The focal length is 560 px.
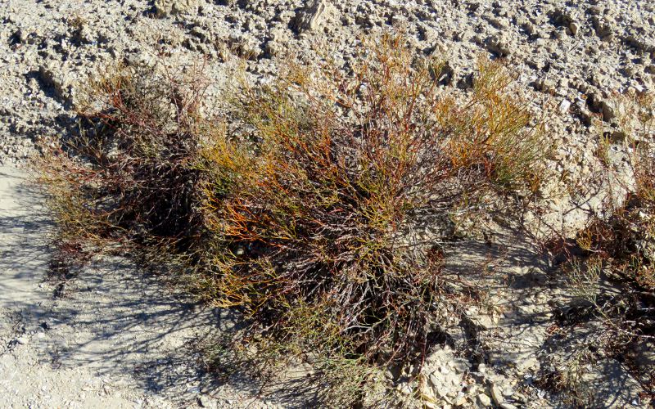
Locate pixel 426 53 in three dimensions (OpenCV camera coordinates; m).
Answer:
(0.91, -1.39, 5.11)

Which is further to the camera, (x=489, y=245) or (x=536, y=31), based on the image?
(x=536, y=31)

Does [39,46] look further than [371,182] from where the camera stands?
Yes

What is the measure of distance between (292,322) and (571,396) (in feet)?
6.11

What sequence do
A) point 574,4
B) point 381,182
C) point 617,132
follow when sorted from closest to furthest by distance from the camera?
1. point 381,182
2. point 617,132
3. point 574,4

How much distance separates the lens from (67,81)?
5098 millimetres

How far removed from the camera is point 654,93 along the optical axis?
4734 mm

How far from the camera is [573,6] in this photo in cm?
530

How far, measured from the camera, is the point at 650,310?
3.64m

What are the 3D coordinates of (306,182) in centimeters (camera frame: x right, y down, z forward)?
(-15, -16, 390)

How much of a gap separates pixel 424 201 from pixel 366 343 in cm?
110

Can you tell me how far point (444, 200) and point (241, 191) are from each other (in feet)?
4.87

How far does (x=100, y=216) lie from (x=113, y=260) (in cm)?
37

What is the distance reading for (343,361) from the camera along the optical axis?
3.69m

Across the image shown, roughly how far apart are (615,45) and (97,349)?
5.05 metres

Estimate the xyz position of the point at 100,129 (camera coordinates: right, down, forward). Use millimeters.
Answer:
(-2022, -667, 4941)

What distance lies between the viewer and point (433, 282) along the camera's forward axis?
3818 mm

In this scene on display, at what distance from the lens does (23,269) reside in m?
4.32

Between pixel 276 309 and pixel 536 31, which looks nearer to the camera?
pixel 276 309

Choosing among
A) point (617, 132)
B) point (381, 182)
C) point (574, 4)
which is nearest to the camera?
point (381, 182)

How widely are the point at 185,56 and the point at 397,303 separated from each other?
10.1ft

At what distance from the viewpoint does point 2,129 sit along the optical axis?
16.7 feet

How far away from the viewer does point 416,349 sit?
12.6 feet
